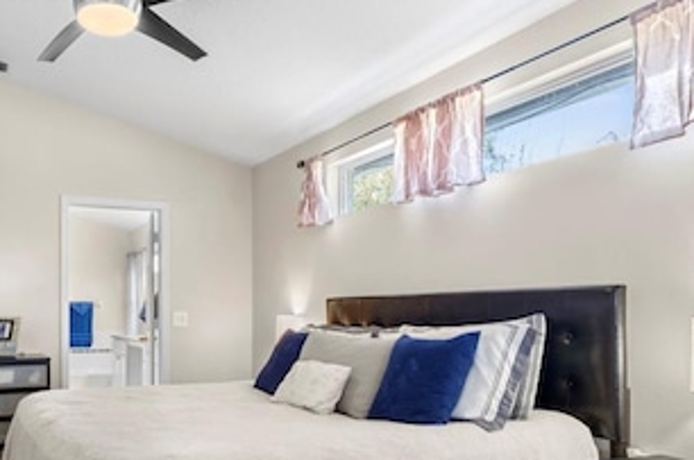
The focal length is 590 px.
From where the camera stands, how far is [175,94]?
14.2ft

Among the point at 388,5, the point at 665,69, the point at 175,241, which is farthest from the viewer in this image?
the point at 175,241

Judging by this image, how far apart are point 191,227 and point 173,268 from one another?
40 centimetres

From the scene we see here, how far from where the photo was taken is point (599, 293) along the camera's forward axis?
2.74 meters

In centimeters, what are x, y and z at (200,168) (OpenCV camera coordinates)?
(-133, -54, 526)

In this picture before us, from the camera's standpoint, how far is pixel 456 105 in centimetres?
342

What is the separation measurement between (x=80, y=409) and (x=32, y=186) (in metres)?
2.70

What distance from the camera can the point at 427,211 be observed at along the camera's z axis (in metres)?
3.64

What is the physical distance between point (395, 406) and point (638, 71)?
1551 mm

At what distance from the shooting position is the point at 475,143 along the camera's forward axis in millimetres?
3318

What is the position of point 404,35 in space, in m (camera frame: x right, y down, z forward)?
(0.24, -0.98, 3.43)

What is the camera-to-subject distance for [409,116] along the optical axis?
3665 mm

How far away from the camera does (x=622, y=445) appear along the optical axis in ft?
8.50

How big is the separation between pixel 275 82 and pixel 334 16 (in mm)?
835

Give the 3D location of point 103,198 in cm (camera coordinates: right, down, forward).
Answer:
(-204, -28, 473)

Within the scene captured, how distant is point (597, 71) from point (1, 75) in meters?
4.01

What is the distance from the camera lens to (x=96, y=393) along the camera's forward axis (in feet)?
9.11

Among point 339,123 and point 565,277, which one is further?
point 339,123

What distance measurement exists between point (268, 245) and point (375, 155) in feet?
4.64

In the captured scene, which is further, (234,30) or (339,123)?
(339,123)

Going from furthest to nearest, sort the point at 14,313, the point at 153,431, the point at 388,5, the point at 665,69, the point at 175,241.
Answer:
the point at 175,241, the point at 14,313, the point at 388,5, the point at 665,69, the point at 153,431

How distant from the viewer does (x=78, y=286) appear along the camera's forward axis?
695 cm
